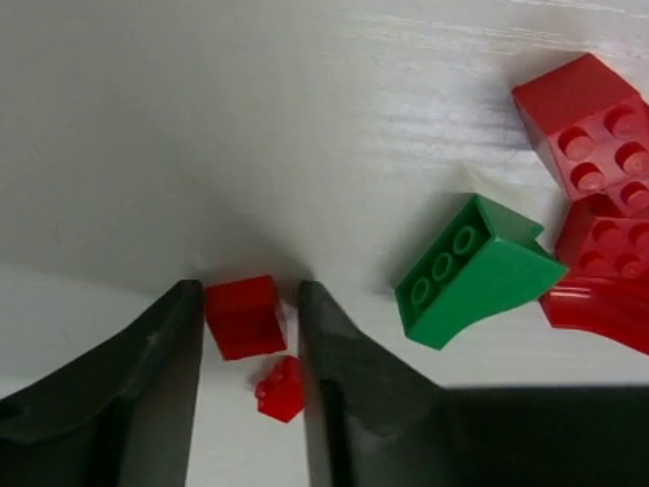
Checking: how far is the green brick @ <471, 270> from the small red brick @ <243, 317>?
About 0.052 meters.
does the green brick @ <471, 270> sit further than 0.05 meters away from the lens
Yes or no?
Yes.
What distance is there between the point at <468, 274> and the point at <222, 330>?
About 0.058 meters.
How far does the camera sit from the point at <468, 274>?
Its depth is about 0.131 meters.
